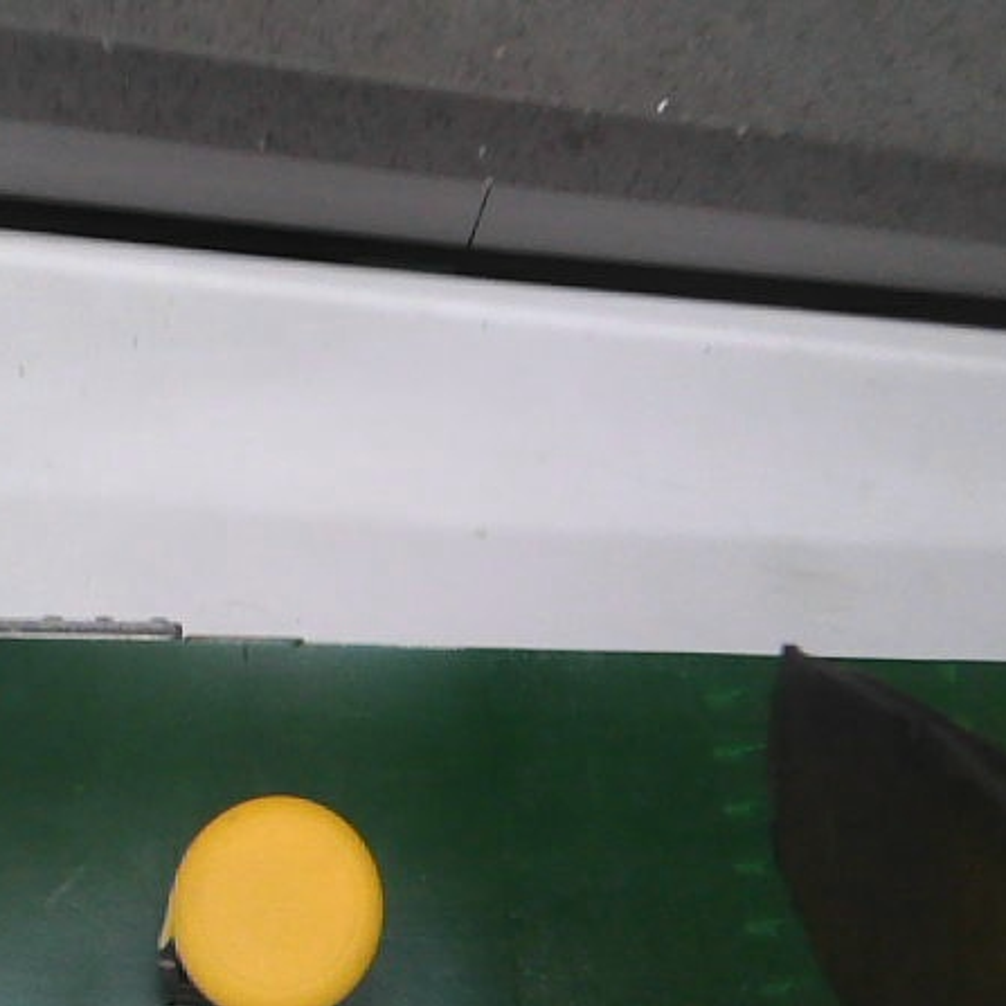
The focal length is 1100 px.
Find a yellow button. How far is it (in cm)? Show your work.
Position in the image: (277, 908)
Opposite edges: (169, 888), (382, 939)
Apparent span = sqrt((382 - 169)^2 + (939 - 888)^2) = 219 px
Physical span ≈ 4.0 cm
Depth = focal length * physical span / apparent span = 1100 * 4.0 / 219 = 20.1 cm
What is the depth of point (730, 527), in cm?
41.8
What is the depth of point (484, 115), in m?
0.380
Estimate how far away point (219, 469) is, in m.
0.396
